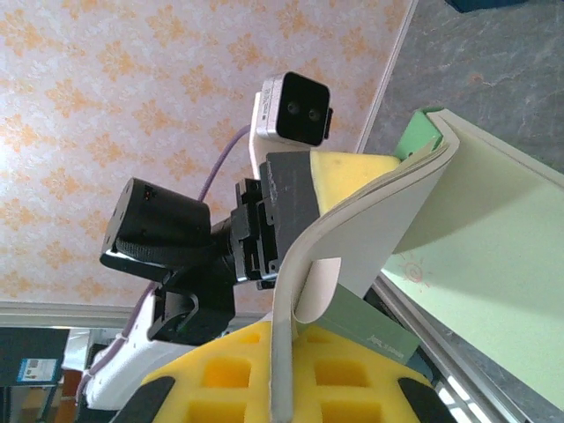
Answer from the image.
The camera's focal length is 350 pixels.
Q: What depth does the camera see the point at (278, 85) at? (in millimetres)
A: 219 mm
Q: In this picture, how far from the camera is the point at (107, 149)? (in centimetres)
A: 57.0 cm
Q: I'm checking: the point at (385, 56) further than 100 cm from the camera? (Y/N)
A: N
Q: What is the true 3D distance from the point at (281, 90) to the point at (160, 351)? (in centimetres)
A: 26.5 cm
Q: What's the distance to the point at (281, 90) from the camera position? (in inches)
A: 8.5 in
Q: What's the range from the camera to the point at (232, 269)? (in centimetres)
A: 26.0 cm
